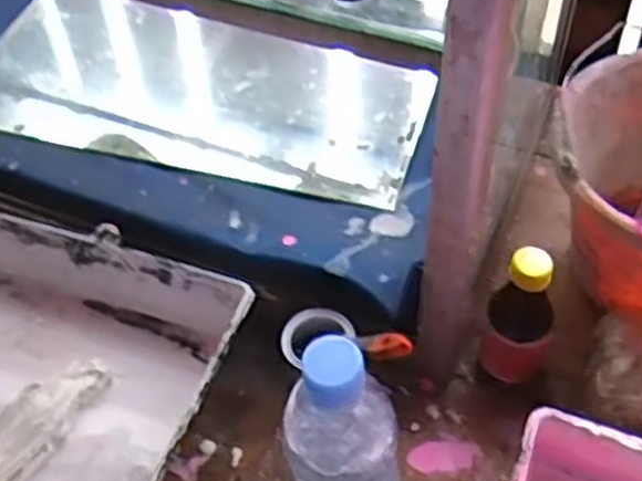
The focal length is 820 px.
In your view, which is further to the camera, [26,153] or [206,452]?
[26,153]

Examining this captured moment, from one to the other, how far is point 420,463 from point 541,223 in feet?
0.915

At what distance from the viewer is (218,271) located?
718 mm

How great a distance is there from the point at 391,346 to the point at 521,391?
16.7 cm

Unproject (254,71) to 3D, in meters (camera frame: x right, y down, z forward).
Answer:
(-0.075, -0.190, 0.919)

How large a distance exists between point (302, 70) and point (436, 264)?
0.403m

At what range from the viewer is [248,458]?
66.6 centimetres

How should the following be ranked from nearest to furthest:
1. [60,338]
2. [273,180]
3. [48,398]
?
[48,398] → [60,338] → [273,180]

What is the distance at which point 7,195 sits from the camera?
812 mm

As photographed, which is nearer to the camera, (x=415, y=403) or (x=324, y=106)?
(x=415, y=403)

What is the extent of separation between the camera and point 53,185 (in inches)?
30.07

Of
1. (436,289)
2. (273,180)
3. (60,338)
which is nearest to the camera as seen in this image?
(436,289)

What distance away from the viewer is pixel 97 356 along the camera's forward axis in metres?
0.727

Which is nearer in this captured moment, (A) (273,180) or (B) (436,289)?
(B) (436,289)

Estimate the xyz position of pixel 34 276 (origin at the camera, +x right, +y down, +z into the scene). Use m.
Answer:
(-0.263, 0.033, 0.775)

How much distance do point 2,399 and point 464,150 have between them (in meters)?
0.425

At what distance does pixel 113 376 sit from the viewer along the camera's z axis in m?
0.703

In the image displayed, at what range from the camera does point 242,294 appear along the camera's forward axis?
2.243 feet

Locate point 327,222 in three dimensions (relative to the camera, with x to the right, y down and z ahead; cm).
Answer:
(0.6, -1.7, 76.3)

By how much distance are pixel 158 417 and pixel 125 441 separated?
0.142 ft

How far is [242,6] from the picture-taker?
52.0cm

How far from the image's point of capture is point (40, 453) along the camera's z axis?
632 millimetres

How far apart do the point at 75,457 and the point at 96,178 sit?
26.4 cm
